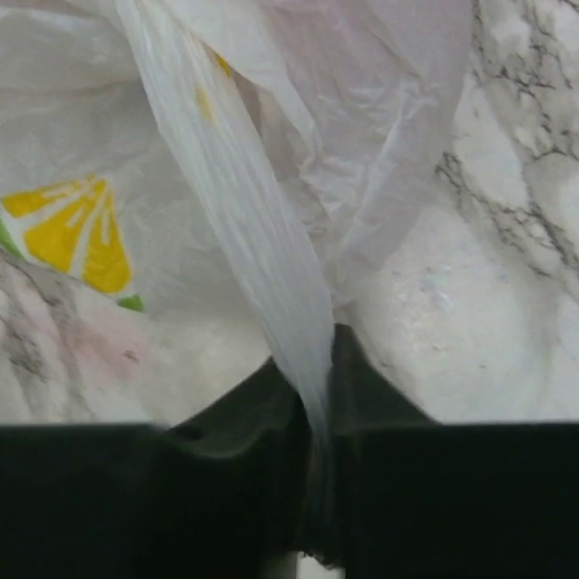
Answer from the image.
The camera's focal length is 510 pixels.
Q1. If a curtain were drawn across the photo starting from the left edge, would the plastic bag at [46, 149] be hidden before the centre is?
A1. yes

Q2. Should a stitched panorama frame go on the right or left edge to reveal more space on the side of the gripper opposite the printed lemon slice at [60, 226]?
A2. right

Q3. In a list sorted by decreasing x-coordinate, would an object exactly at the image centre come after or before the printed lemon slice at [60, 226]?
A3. before

